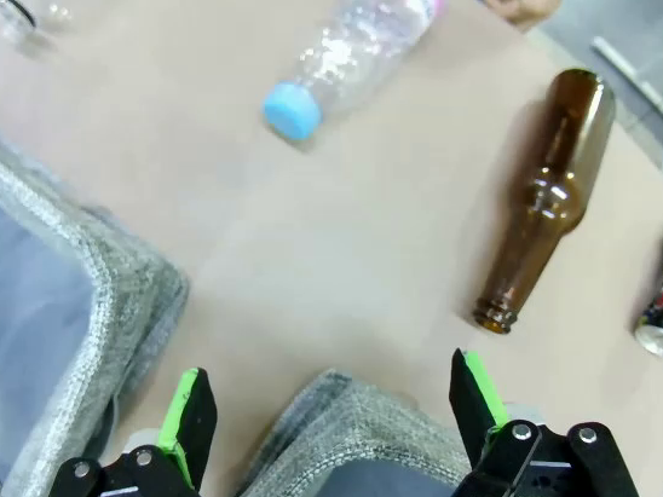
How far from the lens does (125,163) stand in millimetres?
278

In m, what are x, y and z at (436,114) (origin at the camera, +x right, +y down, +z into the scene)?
(0.073, -0.093, 0.293)

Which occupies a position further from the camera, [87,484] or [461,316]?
[461,316]

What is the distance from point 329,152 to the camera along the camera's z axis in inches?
11.19

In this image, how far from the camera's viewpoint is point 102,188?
27.3 centimetres

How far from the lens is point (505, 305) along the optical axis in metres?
0.24

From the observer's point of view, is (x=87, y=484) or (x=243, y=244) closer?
(x=87, y=484)

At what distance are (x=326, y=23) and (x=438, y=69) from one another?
8.9 centimetres

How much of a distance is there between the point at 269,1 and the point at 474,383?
313 millimetres

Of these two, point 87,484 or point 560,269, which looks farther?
point 560,269

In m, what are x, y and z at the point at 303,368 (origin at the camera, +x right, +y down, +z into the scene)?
(-0.016, 0.071, 0.254)

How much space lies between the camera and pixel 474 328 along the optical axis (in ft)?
0.86

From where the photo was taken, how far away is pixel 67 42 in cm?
30.1

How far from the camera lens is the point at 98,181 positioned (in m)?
0.27

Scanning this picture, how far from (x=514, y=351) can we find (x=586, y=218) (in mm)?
111

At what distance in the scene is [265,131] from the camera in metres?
0.29

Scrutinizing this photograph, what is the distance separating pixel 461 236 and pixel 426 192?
0.118ft

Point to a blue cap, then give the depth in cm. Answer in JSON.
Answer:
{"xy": [292, 111], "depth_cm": 25.8}
